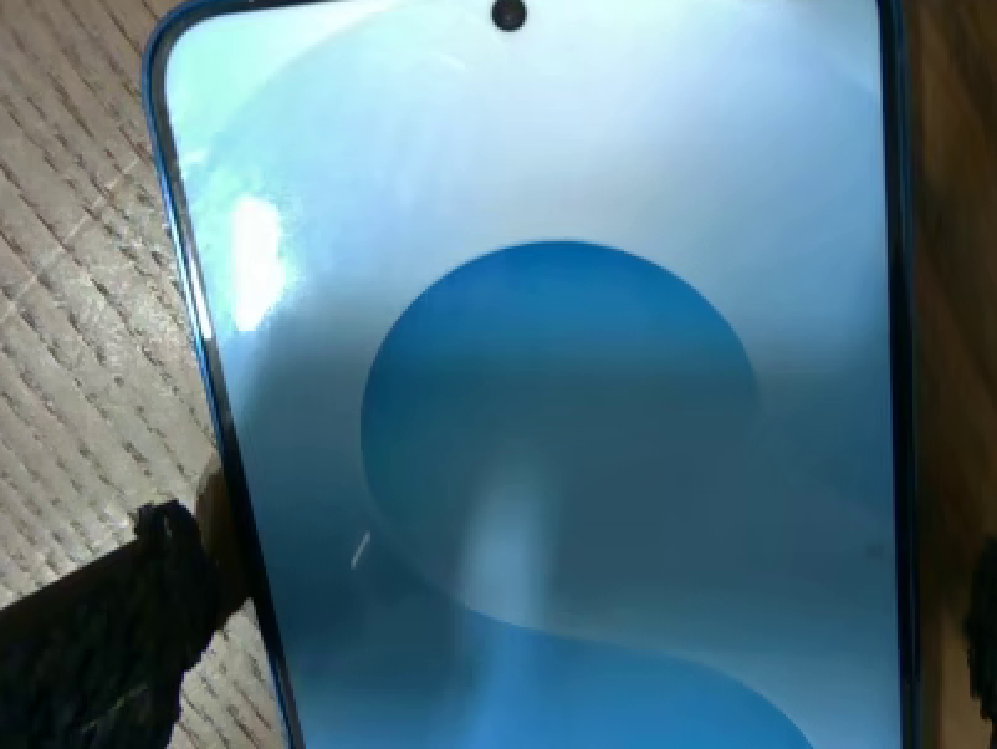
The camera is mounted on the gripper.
whats the distance gripper tips -> the phone near (530, 165)
2.0 inches.

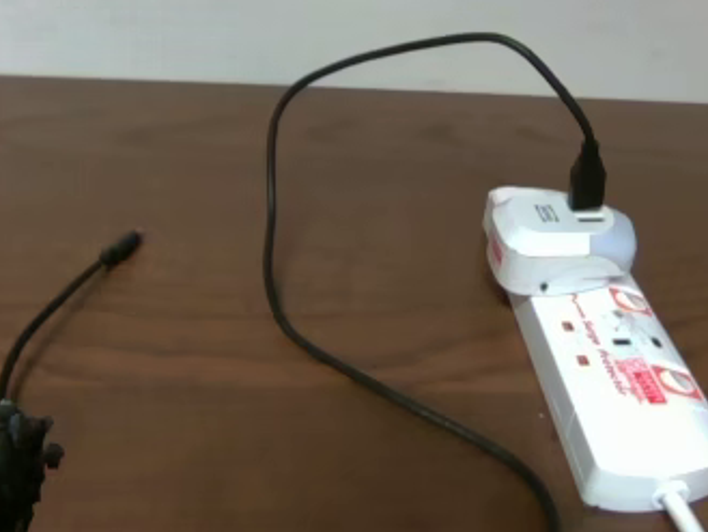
whats the distance gripper tips -> the black plug near (588, 173)
10.7 inches.

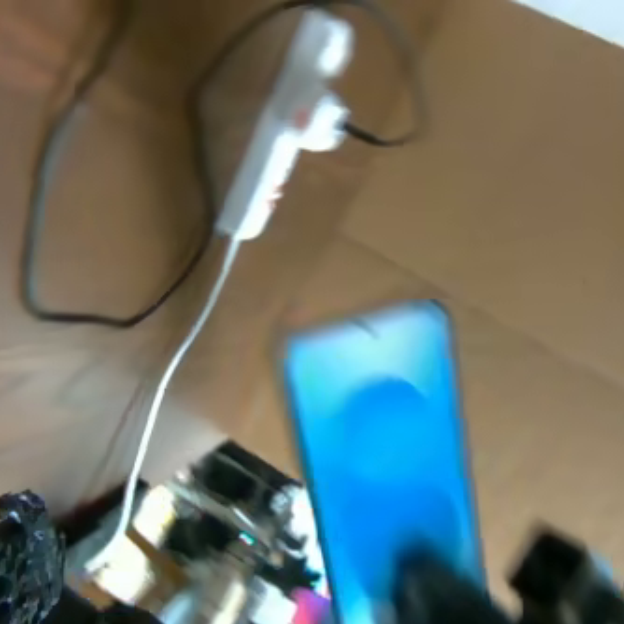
whats the distance gripper tips -> the phone near (370, 365)
5.9 inches.

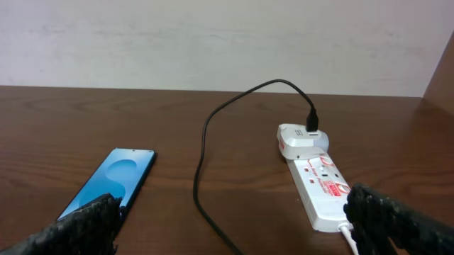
whats the distance gripper tips -> the phone near (117, 179)
10.4 inches.

